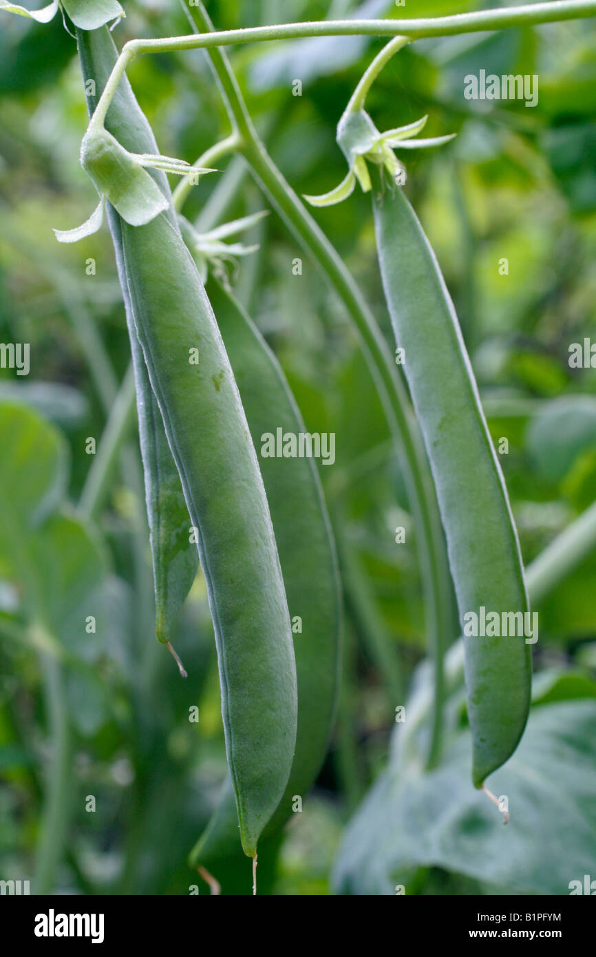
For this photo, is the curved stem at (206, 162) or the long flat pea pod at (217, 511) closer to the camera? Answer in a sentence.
Between the curved stem at (206, 162) and the long flat pea pod at (217, 511), the one more in the foreground is the long flat pea pod.
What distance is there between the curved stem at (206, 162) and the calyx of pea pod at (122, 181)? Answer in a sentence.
The real-world distance between the curved stem at (206, 162) and the calyx of pea pod at (122, 181) is approximately 29 millimetres.
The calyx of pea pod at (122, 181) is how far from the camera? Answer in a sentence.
The calyx of pea pod at (122, 181) sits 141 millimetres from the camera.
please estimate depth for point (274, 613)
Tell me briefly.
The distance between the lens and point (274, 613) is 142 millimetres.
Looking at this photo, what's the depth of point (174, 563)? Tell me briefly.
The scene depth at point (174, 563) is 157 millimetres.
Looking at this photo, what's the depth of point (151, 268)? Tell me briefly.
The picture puts point (151, 268) at a depth of 140 millimetres.
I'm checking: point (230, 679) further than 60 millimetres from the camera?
Yes
